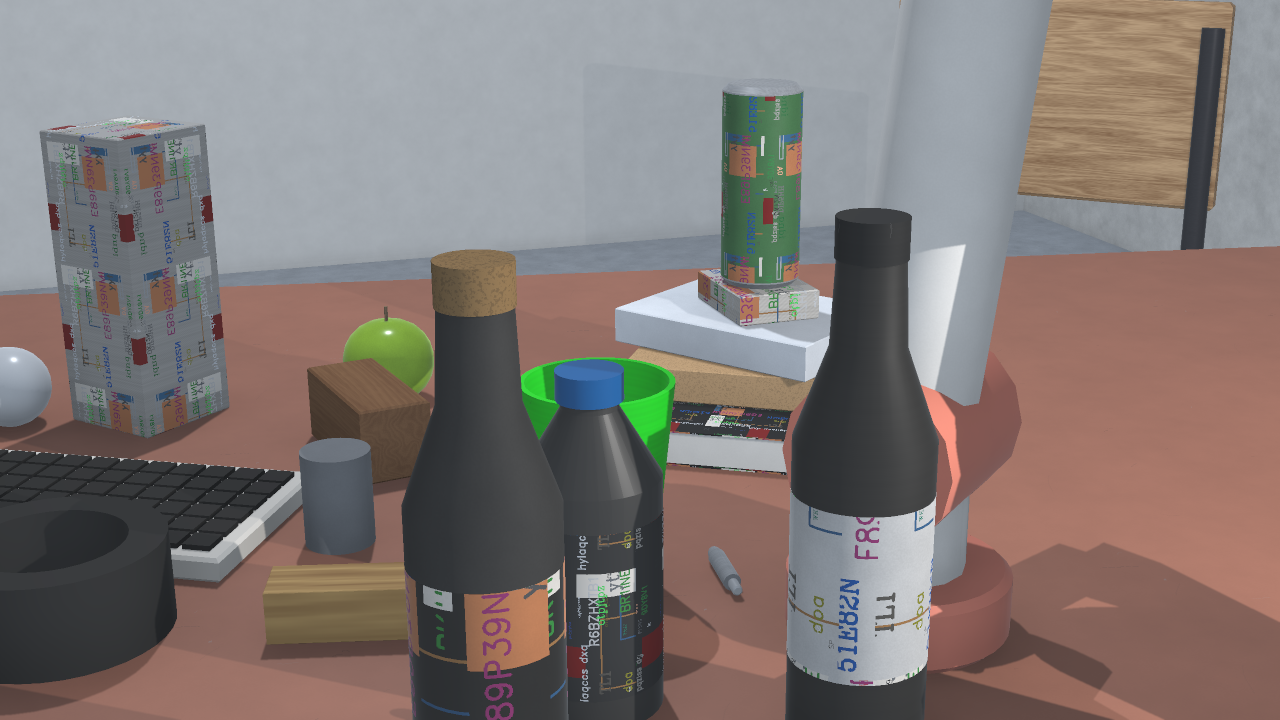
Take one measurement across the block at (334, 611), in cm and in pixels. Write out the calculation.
Physical size: about 3.9 cm
Edge pixels: (333, 564), (336, 641)
Size in pixels = sqrt((336 - 333)^2 + (641 - 564)^2) = 77 px
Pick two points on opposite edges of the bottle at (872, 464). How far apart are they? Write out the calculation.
Physical size: about 5.9 cm
Edge pixels: (791, 462), (937, 466)
Size in pixels = sqrt((937 - 791)^2 + (466 - 462)^2) = 146 px
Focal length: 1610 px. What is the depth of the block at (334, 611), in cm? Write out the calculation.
Distance = focal length * physical size / size in pixels = 1610 * 3.9 / 77 = 81.5 cm
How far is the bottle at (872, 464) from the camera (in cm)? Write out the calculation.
Distance = focal length * physical size / size in pixels = 1610 * 5.9 / 146 = 65.1 cm
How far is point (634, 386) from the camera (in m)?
0.845
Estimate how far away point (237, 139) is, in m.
4.068
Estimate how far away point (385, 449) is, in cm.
98.2
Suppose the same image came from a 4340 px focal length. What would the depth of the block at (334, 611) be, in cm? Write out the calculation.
Distance = focal length * physical size / size in pixels = 4340 * 3.9 / 77 = 219.8 cm
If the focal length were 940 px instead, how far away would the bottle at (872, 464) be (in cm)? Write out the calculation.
Distance = focal length * physical size / size in pixels = 940 * 5.9 / 146 = 38.0 cm
